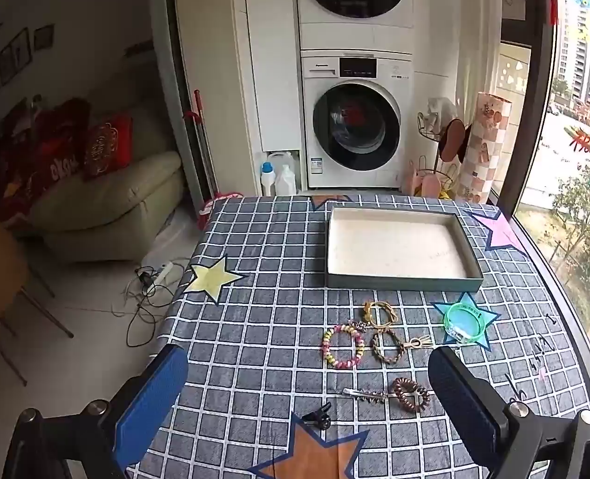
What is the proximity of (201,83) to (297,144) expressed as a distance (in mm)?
700

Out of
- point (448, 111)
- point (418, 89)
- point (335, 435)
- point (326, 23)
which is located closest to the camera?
point (335, 435)

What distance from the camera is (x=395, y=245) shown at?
56.4 cm

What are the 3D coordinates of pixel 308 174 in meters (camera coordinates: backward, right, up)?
(-1.763, 0.082, 0.407)

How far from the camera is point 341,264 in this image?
539 millimetres

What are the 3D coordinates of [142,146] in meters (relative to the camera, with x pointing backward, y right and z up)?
(-1.446, -0.887, 0.556)

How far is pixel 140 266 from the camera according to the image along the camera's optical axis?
4.629 feet

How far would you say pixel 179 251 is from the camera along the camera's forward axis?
1.48 m

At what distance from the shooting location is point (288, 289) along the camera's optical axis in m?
0.50

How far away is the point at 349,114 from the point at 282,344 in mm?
1331

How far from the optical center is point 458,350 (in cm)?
37.2

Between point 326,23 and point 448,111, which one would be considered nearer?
point 326,23

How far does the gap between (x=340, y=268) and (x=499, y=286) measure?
0.33m

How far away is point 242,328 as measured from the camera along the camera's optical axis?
1.459 feet

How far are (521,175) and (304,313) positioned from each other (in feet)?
4.42

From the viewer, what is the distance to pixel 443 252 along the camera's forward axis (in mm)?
538

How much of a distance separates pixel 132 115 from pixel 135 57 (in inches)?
28.55

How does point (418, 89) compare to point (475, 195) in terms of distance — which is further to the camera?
point (418, 89)

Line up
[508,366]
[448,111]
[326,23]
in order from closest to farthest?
1. [508,366]
2. [326,23]
3. [448,111]

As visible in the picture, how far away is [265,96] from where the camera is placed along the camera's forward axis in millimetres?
1469

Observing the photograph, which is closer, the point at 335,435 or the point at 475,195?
the point at 335,435

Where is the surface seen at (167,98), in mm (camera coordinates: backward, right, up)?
(-1196, -624, 701)

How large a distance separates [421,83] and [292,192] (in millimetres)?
995
